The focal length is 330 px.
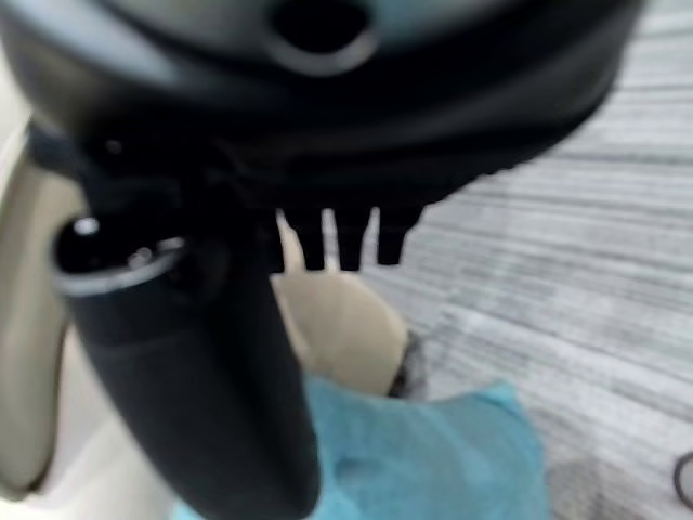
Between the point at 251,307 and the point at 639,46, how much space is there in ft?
2.300

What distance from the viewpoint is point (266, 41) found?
1.56 inches

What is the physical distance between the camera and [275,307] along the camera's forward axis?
0.230 ft

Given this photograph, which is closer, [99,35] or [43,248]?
[99,35]

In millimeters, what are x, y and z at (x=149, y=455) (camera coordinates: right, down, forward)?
(-40, 38, 67)

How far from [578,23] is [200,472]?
9.9 cm

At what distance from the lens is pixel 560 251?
45.9 cm

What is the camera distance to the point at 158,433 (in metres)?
0.062

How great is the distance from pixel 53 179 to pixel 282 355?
16.7 centimetres

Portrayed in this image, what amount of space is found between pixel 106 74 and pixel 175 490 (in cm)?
8.0

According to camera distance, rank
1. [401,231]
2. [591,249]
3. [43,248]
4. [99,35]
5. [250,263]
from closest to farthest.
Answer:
[99,35]
[250,263]
[401,231]
[43,248]
[591,249]

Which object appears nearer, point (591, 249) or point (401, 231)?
point (401, 231)

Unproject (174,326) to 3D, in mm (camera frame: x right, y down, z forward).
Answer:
(-27, 9, 52)

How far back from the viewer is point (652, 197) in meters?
0.412

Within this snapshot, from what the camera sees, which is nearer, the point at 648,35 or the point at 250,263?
the point at 250,263

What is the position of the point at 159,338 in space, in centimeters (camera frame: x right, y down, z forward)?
(-3.0, 1.1, 5.2)

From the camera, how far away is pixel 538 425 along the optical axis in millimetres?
412

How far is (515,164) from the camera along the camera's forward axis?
2.42 inches

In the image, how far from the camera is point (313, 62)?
0.042m

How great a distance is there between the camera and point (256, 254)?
64 mm

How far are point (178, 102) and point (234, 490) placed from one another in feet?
0.248

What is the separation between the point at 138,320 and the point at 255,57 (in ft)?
0.133

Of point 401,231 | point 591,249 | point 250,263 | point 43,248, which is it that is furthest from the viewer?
point 591,249
